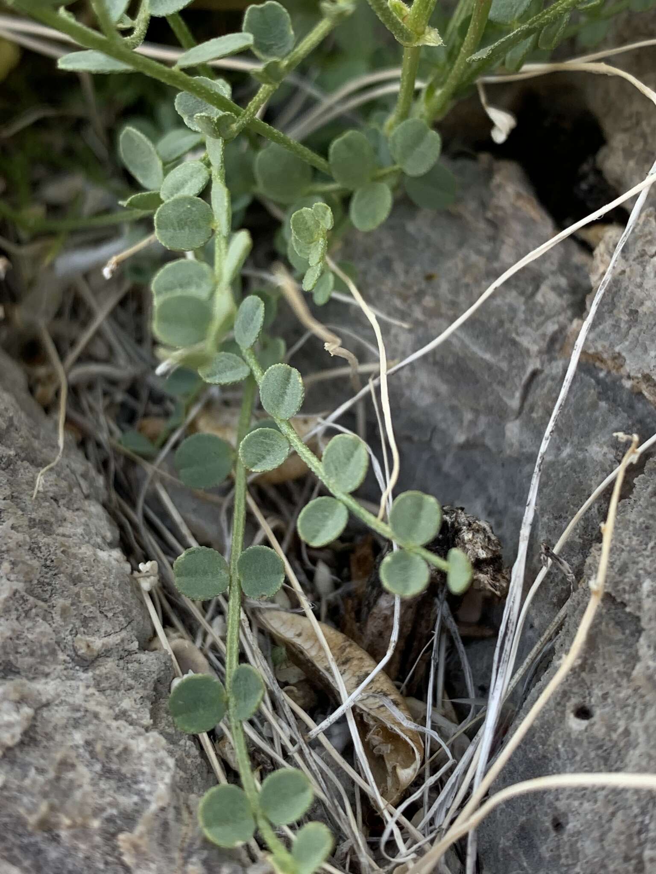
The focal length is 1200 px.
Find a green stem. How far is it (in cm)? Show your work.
Pixel: (333, 491)
Edges: (242, 351), (440, 570)
Apparent size = sqrt((440 - 242)^2 + (570 - 351)^2) = 295 px
True size: about 3.2 cm
Depth = focal length * true size / apparent size = 1200 * 3.2 / 295 = 13.0 cm
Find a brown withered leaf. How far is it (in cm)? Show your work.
Pixel: (368, 710)
Edges: (281, 610), (415, 776)
Apparent size = sqrt((415 - 281)^2 + (776 - 610)^2) = 213 px
True size: about 2.6 cm
Depth = focal length * true size / apparent size = 1200 * 2.6 / 213 = 14.6 cm
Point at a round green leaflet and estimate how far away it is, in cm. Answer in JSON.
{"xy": [141, 158], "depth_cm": 15.7}
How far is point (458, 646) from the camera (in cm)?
15.3
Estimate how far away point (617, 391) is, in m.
0.15
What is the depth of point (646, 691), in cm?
12.9
